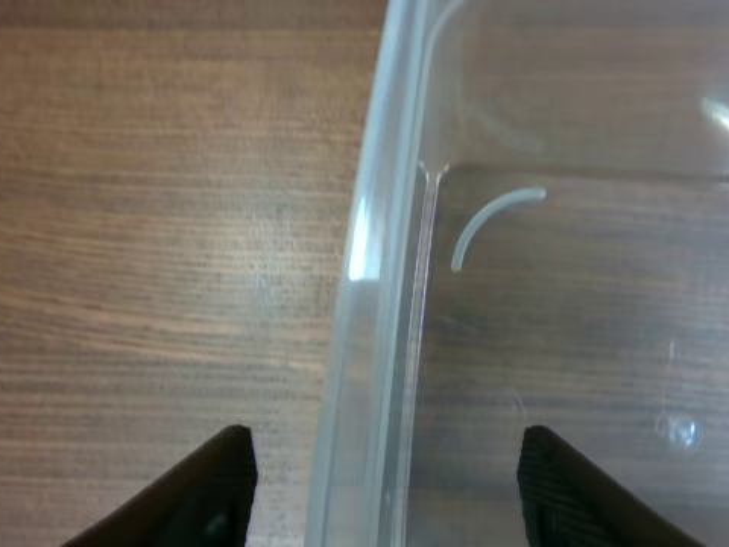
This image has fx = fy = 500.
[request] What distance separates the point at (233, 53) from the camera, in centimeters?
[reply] About 17.2 centimeters from the camera.
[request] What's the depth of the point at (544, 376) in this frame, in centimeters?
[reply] Close to 15.6 centimeters.
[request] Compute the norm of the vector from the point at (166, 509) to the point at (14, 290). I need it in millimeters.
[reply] Around 147 millimeters, point to point.
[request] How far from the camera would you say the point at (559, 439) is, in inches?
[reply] Estimated at 3.3 inches.
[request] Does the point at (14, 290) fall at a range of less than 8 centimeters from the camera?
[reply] no
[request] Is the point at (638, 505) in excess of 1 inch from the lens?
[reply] yes
